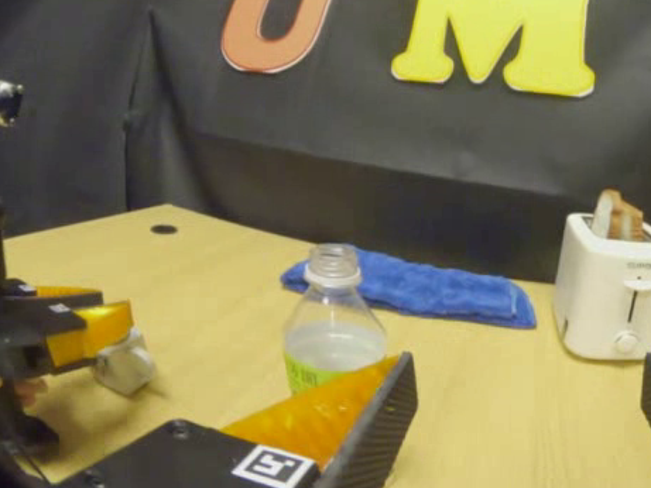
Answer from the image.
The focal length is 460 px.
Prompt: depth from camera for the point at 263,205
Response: 916mm

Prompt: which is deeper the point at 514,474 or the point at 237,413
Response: the point at 237,413

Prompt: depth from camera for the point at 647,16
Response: 441mm

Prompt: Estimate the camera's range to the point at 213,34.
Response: 958mm

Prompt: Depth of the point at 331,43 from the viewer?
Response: 764mm

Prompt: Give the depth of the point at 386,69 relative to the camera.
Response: 707mm

